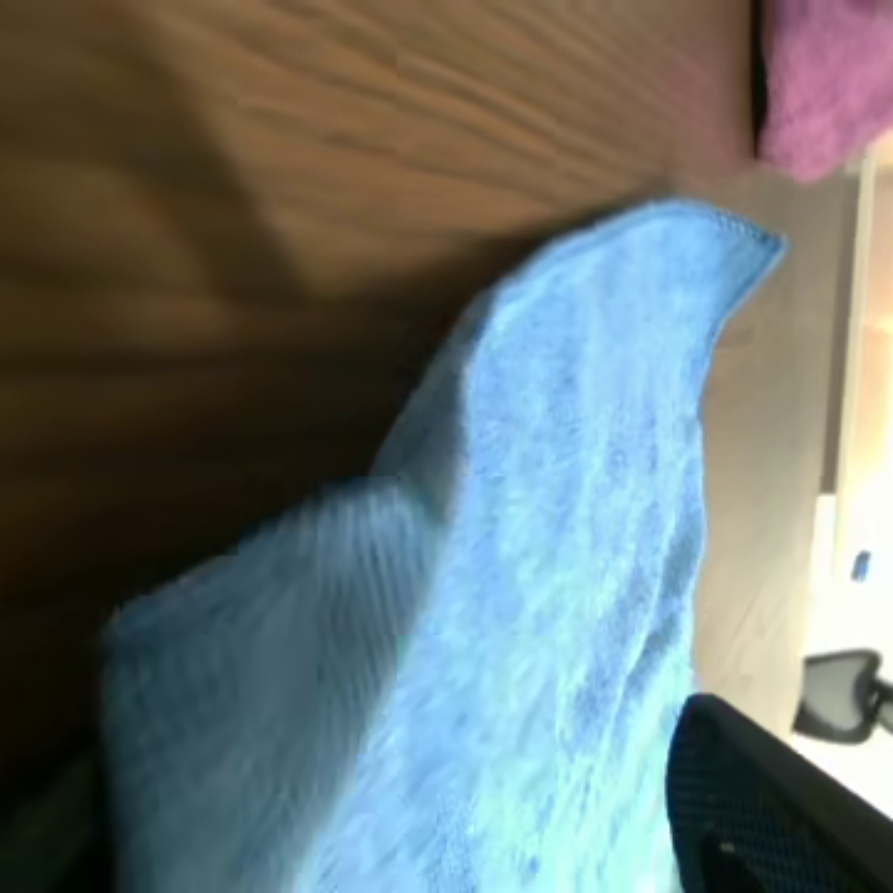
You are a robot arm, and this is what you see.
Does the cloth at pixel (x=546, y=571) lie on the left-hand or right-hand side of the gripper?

right

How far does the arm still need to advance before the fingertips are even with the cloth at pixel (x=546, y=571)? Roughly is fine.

4 in

